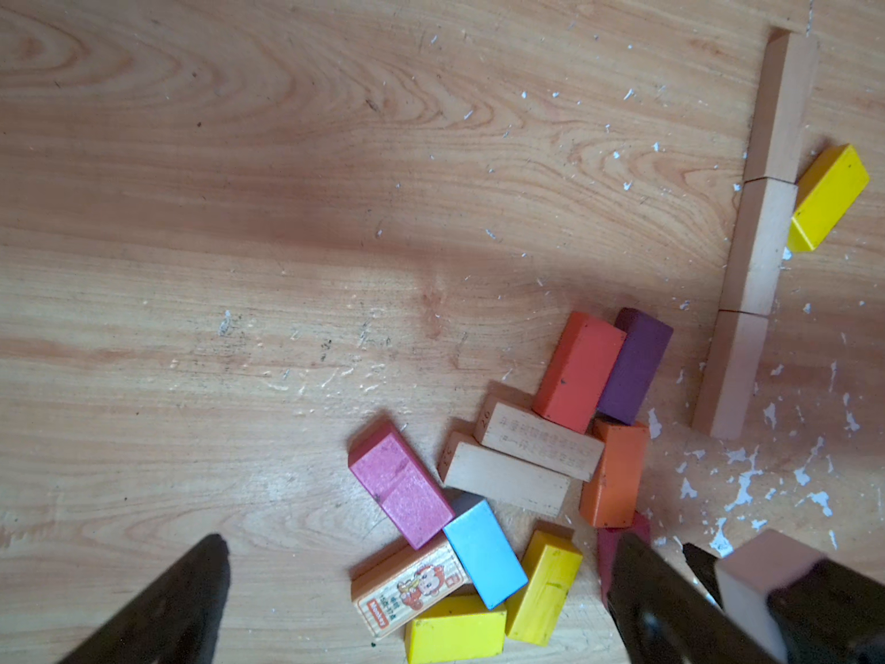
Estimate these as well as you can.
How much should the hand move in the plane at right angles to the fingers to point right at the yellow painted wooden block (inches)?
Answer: Right 10.2 inches, up 2.0 inches
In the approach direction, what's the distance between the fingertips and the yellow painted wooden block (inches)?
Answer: ~7.5 inches
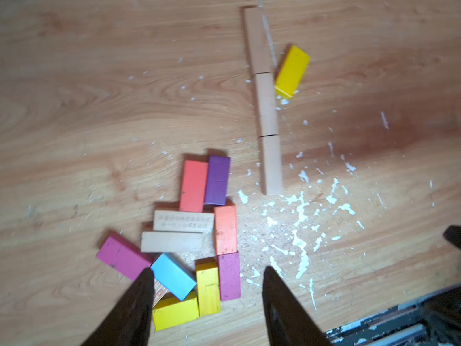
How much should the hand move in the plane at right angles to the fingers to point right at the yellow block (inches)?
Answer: Right 4.4 inches, up 3.0 inches
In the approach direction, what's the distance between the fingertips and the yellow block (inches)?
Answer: ~8.7 inches
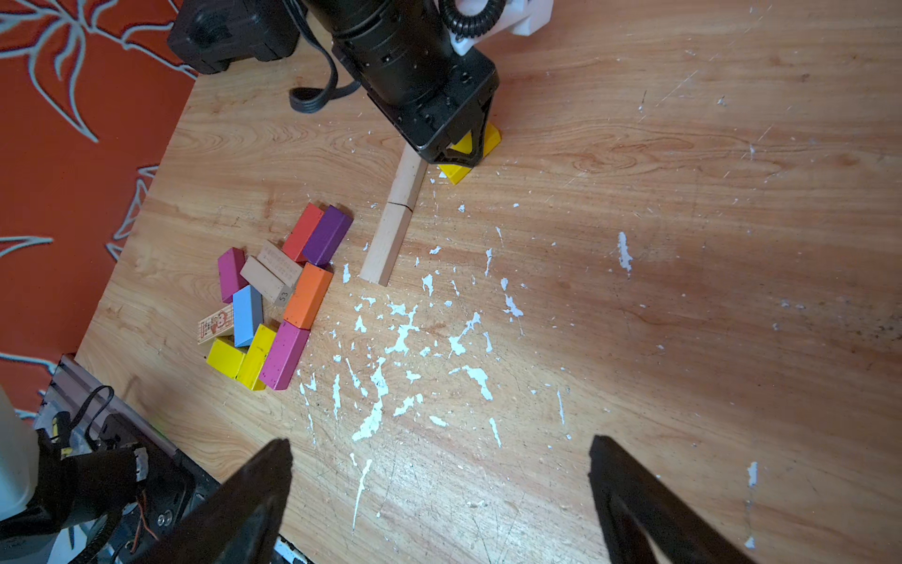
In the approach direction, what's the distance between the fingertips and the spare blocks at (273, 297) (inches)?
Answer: ~9.3 inches
